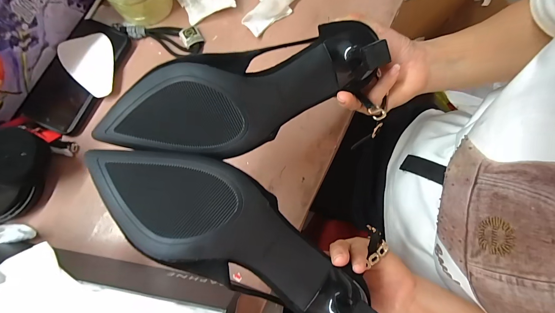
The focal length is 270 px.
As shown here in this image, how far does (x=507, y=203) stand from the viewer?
0.21 meters

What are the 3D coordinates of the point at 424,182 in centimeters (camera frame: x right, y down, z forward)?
(18.2, 3.2, 33.1)

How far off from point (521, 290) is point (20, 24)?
0.57 metres

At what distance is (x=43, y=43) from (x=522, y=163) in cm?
54.9

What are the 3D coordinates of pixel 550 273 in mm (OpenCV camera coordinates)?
(180, 77, 176)

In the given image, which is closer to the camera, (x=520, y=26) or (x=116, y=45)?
(x=520, y=26)

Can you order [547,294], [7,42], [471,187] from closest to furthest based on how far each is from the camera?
1. [547,294]
2. [471,187]
3. [7,42]

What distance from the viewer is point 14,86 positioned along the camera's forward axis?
35.3cm

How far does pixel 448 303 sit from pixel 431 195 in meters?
0.12

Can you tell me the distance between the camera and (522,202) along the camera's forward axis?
197 millimetres

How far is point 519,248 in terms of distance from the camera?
194 mm

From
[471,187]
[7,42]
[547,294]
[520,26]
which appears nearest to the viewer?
[547,294]

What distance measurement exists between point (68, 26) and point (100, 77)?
98mm

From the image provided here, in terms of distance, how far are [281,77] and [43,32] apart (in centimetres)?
36.3

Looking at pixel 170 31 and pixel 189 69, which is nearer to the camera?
pixel 189 69

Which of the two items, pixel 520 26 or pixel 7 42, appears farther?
pixel 7 42

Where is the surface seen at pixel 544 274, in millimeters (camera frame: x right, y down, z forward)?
(179, 79, 178)

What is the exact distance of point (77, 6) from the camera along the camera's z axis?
15.19 inches

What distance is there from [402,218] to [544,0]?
25.6 centimetres

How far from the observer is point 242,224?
0.18m

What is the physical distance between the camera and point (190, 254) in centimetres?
16.3

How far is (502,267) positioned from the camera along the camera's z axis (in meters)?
0.20

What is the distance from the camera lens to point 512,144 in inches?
8.13
